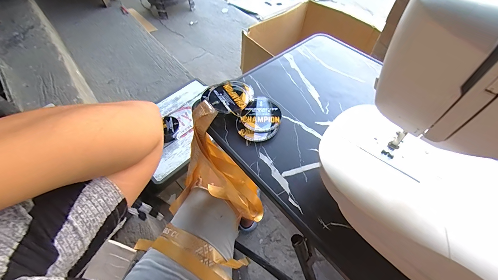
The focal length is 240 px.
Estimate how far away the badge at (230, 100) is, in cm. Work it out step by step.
Endpoints: (204, 90), (253, 100)
True size ≈ 9.4 cm
Size in the image = √((253 − 204)² + (100 − 90)²) = 50 px
Depth = focal length × true size ÷ size in the image = 240 × 9.4 ÷ 50 = 45.1 cm
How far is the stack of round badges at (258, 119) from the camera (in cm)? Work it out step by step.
Endpoints: (273, 102), (245, 139)
True size ≈ 8.5 cm
Size in the image = √((273 − 245)² + (139 − 102)²) = 46 px
Depth = focal length × true size ÷ size in the image = 240 × 8.5 ÷ 46 = 44.3 cm
